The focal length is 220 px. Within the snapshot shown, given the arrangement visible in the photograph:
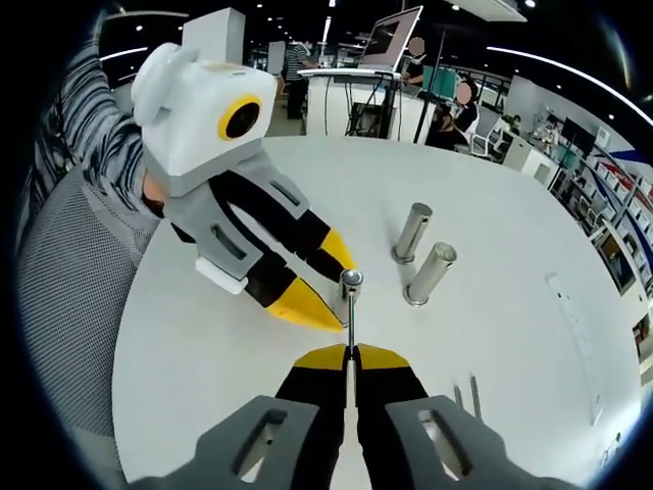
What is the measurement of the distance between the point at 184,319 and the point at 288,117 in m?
3.728

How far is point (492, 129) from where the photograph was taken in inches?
66.22

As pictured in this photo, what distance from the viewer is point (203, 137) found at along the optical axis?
0.074m

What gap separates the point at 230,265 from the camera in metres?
0.103

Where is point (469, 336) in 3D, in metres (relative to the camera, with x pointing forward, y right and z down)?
(0.165, 0.123, 0.081)

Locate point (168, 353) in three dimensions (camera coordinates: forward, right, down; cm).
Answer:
(12.4, -14.5, 8.8)

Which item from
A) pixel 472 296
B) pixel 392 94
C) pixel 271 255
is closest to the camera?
pixel 271 255

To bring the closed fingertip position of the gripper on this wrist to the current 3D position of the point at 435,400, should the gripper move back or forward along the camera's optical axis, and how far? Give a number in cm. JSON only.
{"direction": "back", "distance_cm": 7.4}

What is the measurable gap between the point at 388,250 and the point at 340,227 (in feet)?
0.198

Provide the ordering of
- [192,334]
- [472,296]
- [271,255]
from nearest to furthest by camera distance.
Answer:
[271,255] → [192,334] → [472,296]

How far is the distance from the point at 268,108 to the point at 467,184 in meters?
0.421

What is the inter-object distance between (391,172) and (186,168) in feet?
1.112

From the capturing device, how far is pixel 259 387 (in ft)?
0.412

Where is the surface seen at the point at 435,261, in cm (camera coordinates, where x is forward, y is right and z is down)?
(14.8, 7.0, 0.9)

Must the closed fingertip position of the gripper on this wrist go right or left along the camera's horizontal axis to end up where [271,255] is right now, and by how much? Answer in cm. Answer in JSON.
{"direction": "left", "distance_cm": 4.2}

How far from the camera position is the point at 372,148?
42.8cm

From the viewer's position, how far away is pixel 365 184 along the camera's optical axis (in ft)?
1.043

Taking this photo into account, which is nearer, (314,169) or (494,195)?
(314,169)

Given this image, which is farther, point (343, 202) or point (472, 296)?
point (343, 202)

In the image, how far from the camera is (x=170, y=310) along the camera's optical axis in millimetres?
151

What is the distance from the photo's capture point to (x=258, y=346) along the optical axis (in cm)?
14.7

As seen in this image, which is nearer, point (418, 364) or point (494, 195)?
point (418, 364)

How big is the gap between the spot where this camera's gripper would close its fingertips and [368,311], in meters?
0.057

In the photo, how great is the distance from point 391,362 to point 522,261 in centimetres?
30.5

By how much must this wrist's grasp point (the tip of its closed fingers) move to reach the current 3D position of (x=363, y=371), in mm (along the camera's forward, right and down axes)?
(-47, 6, -12)

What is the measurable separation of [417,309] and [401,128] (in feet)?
6.671

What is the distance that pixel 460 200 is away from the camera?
32.6 cm
